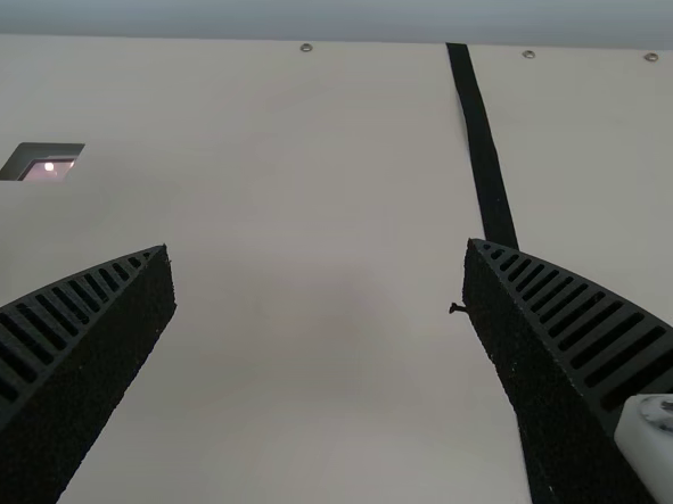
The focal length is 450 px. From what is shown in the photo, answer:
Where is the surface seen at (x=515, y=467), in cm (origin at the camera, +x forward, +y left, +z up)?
(24.6, -10.1, -12.1)

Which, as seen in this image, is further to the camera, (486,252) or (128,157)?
(128,157)

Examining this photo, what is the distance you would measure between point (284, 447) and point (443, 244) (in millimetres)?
185

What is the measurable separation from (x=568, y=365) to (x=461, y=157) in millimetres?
354

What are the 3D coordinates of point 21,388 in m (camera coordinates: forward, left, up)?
(0.070, 0.050, -0.022)

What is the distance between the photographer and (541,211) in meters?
0.361

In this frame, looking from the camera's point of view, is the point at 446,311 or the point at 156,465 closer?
the point at 156,465

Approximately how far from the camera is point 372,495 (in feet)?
0.784

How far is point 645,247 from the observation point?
0.337m

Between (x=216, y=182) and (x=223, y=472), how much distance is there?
0.234m

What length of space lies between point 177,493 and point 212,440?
0.031 m

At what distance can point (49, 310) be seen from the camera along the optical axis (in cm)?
9.0

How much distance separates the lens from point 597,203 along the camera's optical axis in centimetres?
36.6

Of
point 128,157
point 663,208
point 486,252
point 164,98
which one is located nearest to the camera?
point 486,252

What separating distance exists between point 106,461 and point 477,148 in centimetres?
37.1

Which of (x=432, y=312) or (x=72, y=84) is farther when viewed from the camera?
(x=72, y=84)

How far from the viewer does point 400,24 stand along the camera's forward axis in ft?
1.820

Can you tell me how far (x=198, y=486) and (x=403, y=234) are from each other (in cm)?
21.9

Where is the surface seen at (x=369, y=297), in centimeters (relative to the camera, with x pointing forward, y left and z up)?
(31.5, -2.3, -3.2)

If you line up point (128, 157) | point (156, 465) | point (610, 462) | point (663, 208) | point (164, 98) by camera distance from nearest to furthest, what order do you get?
point (610, 462), point (156, 465), point (663, 208), point (128, 157), point (164, 98)

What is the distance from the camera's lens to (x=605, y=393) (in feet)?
0.219

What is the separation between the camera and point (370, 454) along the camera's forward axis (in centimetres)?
25.1

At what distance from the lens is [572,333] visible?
7.9 centimetres
